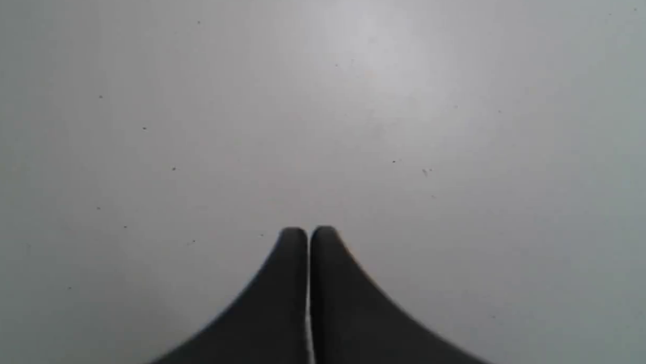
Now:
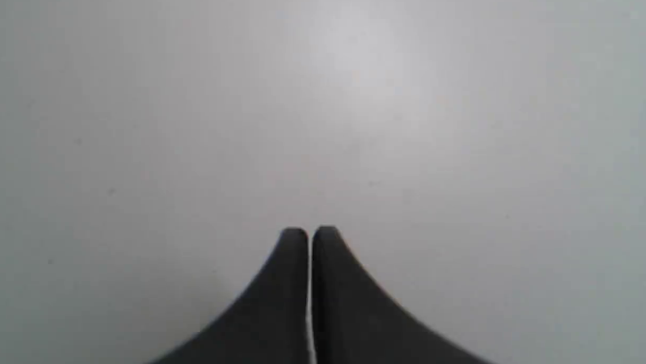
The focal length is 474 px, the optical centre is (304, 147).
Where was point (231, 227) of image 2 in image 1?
[274, 200]
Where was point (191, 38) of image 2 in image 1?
[238, 38]
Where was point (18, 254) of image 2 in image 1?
[97, 222]
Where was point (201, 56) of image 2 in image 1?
[246, 53]
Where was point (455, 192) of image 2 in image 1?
[465, 170]
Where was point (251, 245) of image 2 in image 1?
[291, 214]
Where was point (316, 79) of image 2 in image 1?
[346, 72]
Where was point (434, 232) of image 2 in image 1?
[447, 203]
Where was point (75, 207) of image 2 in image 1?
[143, 182]
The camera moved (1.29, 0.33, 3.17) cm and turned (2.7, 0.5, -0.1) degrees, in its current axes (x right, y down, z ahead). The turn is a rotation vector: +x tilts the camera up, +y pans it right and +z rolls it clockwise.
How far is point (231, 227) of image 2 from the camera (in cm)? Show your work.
In image 1: (274, 200)
Lens distortion: small
Without the rotation = (274, 200) rotated by (-2.7, -0.5, 0.1) degrees = (270, 223)
Parallax in x = 270 - 231 = 39 px
Pixels from centre = 270 - 304 = -34 px
Depth = (focal length * move right - pixels from centre * move ahead) / parallax = (474 * 1.29 - (-34) * 3.17) / 39 = (611.46 - (-107.78)) / 39 = 719.24 / 39 = 18.4 cm
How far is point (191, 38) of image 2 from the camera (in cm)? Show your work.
In image 1: (238, 38)
Lens distortion: small
Without the rotation = (238, 38) rotated by (-2.7, -0.5, 0.1) degrees = (235, 61)
Parallax in x = 235 - 191 = 44 px
Pixels from centre = 235 - 304 = -69 px
Depth = (focal length * move right - pixels from centre * move ahead) / parallax = (474 * 1.29 - (-69) * 3.17) / 44 = (611.46 - (-218.73)) / 44 = 830.19 / 44 = 18.9 cm
